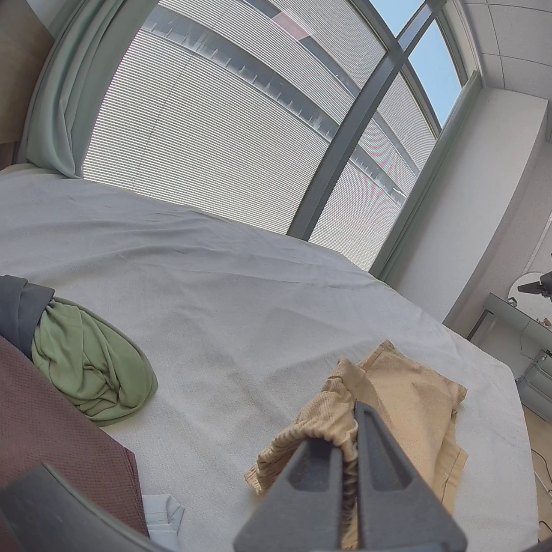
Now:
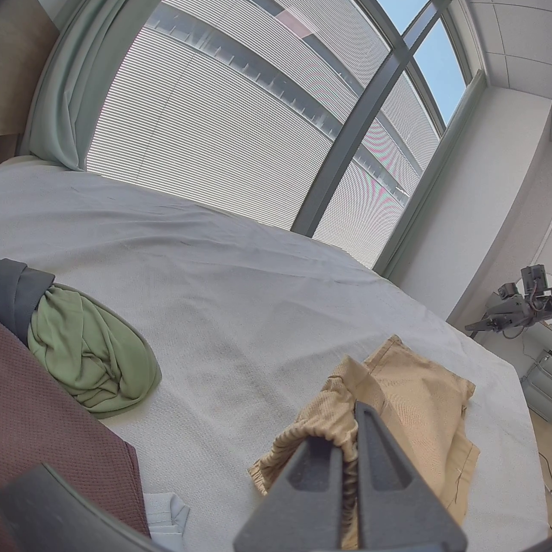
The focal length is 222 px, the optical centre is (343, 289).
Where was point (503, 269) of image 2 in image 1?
[500, 270]
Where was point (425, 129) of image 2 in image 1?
[421, 129]
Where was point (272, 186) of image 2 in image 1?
[268, 190]
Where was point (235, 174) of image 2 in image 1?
[231, 179]
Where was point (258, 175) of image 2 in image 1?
[253, 179]
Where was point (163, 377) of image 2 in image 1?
[159, 386]
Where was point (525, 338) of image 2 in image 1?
[522, 338]
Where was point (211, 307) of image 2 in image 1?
[205, 317]
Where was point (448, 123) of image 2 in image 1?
[443, 124]
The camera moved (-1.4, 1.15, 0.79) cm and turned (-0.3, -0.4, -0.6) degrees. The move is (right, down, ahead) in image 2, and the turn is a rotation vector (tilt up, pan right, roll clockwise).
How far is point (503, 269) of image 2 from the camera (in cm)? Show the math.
Same point in image 1: (500, 270)
Lens distortion: too large to triangulate
Depth by eye ≈ 214.9 cm
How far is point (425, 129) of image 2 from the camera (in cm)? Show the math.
Same point in image 1: (421, 129)
Lens distortion: too large to triangulate
Depth by eye ≈ 173.2 cm
